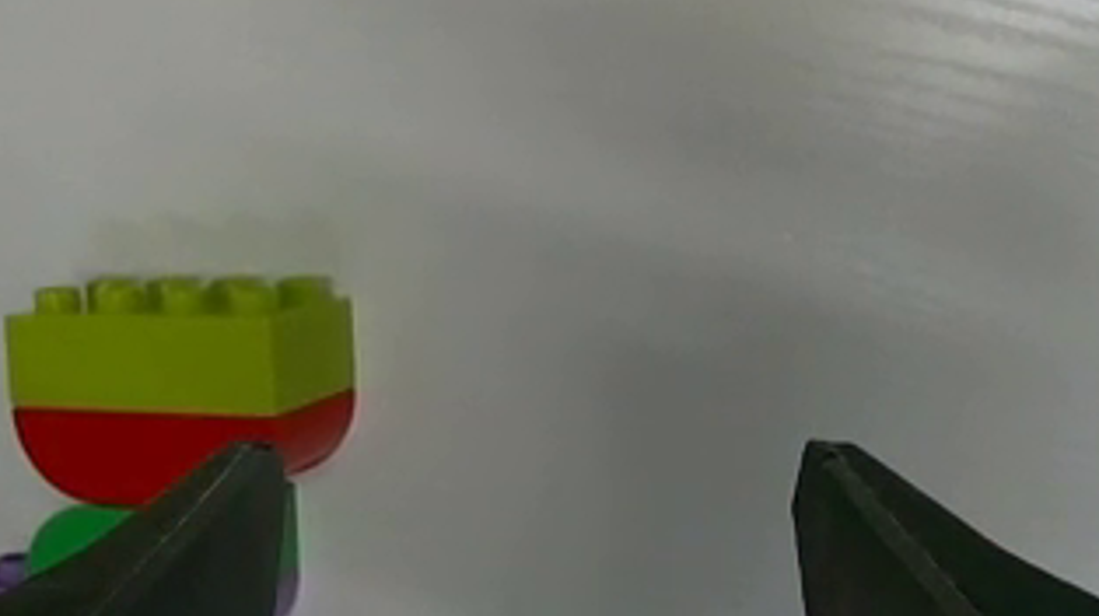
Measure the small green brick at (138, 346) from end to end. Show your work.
Physical span ~ 6.9 cm
Opposite edges: (8, 346), (351, 346)
Span in pixels = 351 - 8 = 343 px
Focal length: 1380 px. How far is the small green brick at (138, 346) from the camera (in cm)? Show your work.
Depth = focal length * physical span / span in pixels = 1380 * 6.9 / 343 = 27.8 cm
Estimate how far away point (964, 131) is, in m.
0.24
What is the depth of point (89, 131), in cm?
30.4
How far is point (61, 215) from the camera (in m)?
0.31
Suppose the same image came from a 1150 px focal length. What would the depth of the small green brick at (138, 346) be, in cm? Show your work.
Depth = focal length * physical span / span in pixels = 1150 * 6.9 / 343 = 23.1 cm
